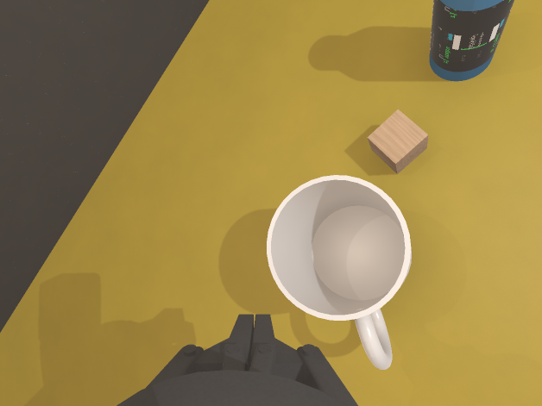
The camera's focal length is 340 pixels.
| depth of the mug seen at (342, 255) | 28.9 centimeters. |
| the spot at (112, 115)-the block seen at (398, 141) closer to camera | The block seen at (398, 141). |
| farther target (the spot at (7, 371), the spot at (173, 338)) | The spot at (7, 371). |
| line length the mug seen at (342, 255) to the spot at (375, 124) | 12.0 centimeters. |
